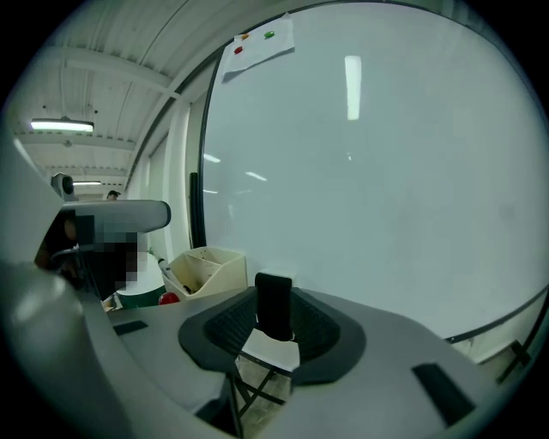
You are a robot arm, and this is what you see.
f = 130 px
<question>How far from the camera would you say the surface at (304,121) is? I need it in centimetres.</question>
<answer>15.4 cm</answer>
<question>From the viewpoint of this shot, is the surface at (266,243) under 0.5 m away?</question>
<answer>Yep</answer>
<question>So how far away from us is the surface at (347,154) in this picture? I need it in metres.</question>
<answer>0.135 m</answer>
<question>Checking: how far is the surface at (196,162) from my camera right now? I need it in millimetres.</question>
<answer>271 mm</answer>
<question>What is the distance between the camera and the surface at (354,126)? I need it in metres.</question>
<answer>0.126 m</answer>
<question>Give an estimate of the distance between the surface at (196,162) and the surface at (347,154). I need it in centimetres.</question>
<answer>31.8 cm</answer>
